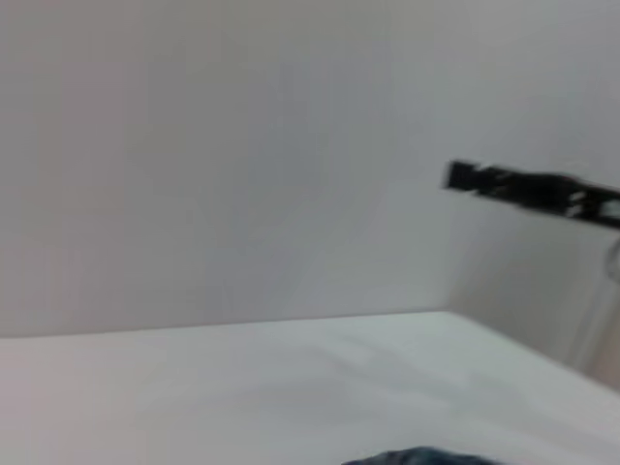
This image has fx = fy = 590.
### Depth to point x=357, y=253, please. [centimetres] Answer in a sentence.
Looking through the camera, point x=357, y=253 is about 63.2 centimetres away.

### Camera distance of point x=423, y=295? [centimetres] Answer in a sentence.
From where the picture was taken, point x=423, y=295 is about 75.7 centimetres away.

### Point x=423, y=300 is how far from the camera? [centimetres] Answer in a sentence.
Looking through the camera, point x=423, y=300 is about 76.1 centimetres away.

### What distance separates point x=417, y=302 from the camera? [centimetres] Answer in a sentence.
The camera sees point x=417, y=302 at a depth of 75.2 centimetres.

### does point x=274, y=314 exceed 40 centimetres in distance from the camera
Yep

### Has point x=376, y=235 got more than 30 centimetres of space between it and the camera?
Yep

